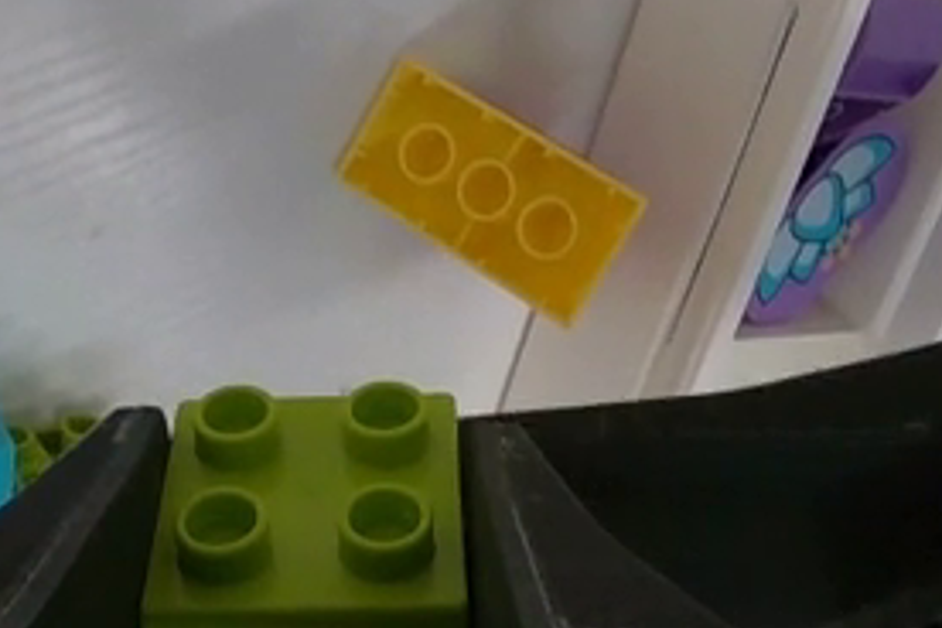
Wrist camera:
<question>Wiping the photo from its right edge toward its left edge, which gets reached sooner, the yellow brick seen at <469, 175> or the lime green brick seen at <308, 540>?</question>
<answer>The yellow brick</answer>
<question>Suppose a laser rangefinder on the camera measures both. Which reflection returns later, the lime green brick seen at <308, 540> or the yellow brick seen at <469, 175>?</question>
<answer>The yellow brick</answer>
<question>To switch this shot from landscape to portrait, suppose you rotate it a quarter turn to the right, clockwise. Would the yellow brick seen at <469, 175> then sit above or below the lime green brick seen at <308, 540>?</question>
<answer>Below</answer>
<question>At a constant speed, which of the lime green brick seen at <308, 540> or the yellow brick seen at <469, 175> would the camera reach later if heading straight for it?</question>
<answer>The yellow brick</answer>
